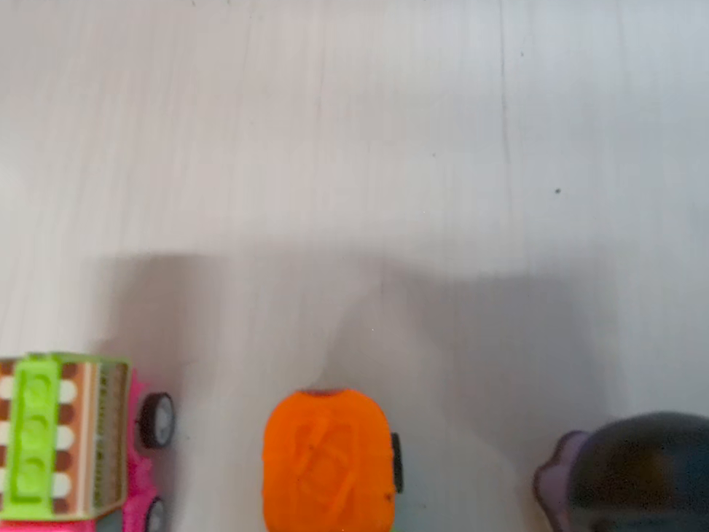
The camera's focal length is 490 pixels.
the shelves near column 395, row 163 depth from viewpoint - 145 mm
depth excess of pixel column 475, row 179 over the orange-topped truck near column 329, row 473 - 55 mm
distance from camera to pixel column 169, row 524 - 117 mm
d_depth(pixel column 683, row 283, pixel column 158, row 513) - 21 mm
depth reading for pixel column 72, row 448 - 90 mm
